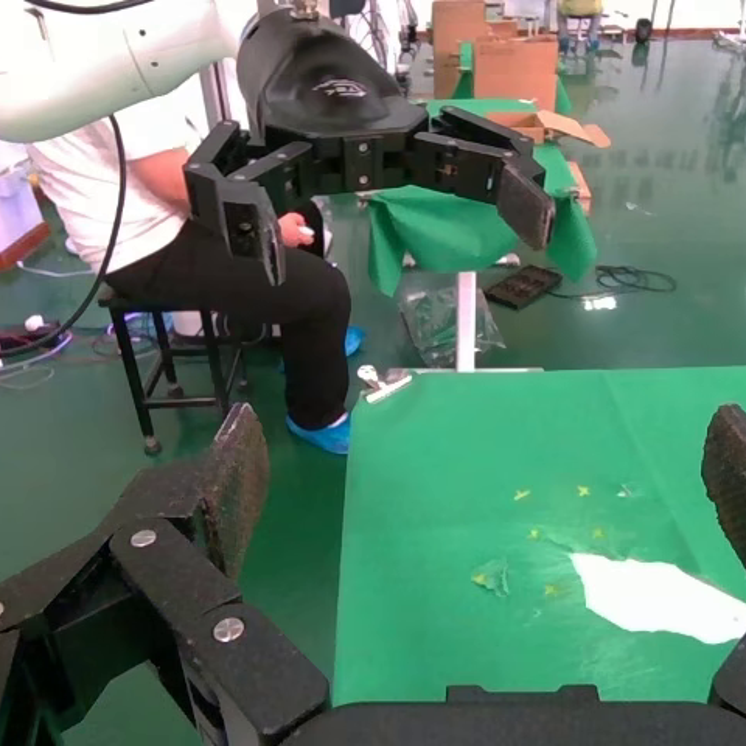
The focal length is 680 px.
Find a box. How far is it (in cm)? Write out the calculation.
Pixel: (513, 61)
Edge pixels: (475, 70), (556, 72)
Size in the image = √((556 − 475)² + (72 − 70)²) = 81 px
Actual size ≈ 30.2 cm
Depth = focal length × actual size / size in the image = 680 × 30.2 / 81 = 253.5 cm
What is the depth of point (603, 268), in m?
2.722
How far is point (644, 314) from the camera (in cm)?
243.1
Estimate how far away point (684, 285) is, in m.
2.605
